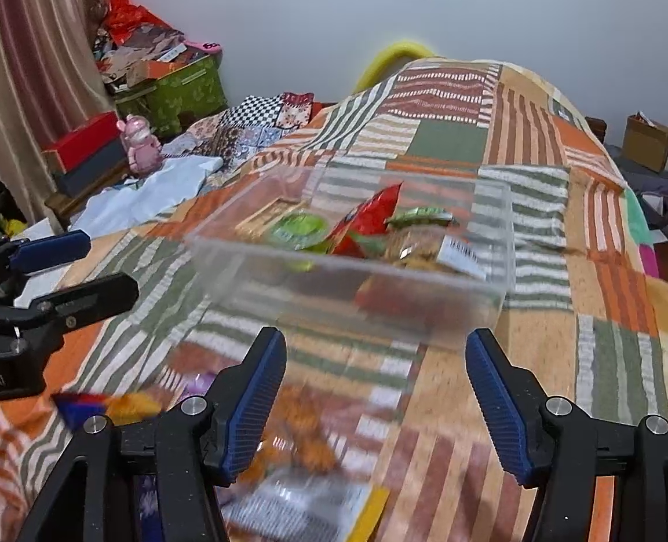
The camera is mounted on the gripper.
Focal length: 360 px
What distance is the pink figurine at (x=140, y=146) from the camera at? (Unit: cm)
99.7 centimetres.
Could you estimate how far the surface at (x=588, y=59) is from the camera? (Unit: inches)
40.2 inches.
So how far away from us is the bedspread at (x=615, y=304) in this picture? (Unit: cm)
25.1 centimetres.
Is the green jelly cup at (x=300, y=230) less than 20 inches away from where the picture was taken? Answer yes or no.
Yes.
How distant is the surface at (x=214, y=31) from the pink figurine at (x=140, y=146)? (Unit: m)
0.997 metres.
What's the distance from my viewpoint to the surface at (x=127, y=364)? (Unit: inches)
11.4 inches.
